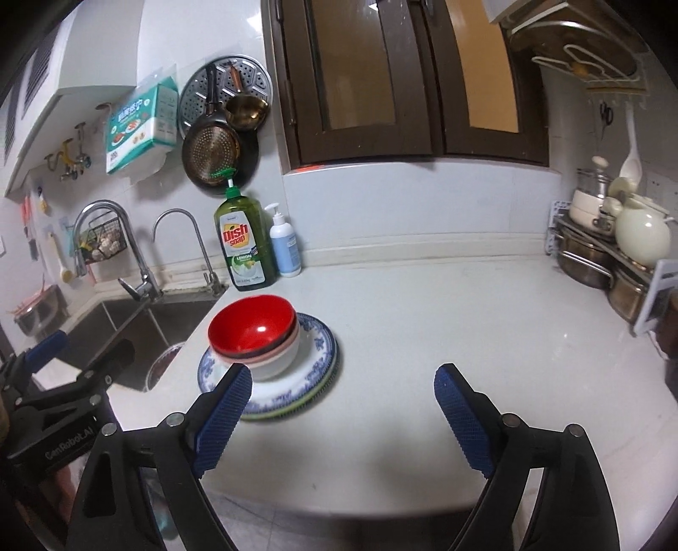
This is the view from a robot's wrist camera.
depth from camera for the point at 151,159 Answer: Roughly 17.7 inches.
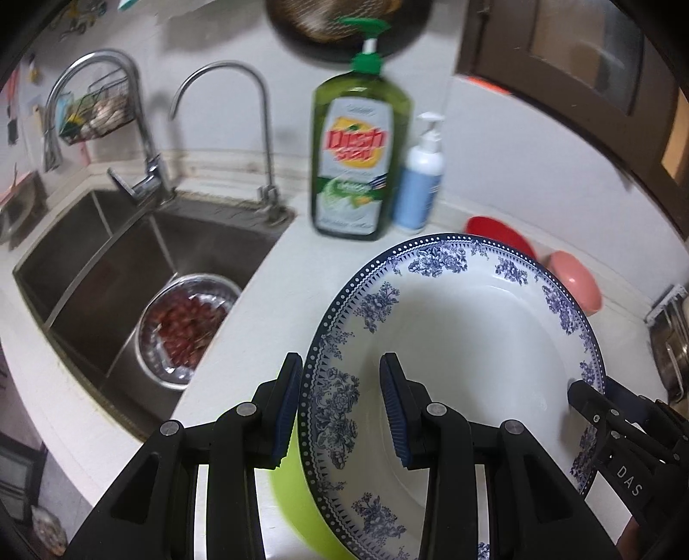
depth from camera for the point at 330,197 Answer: Roughly 11.6 inches.
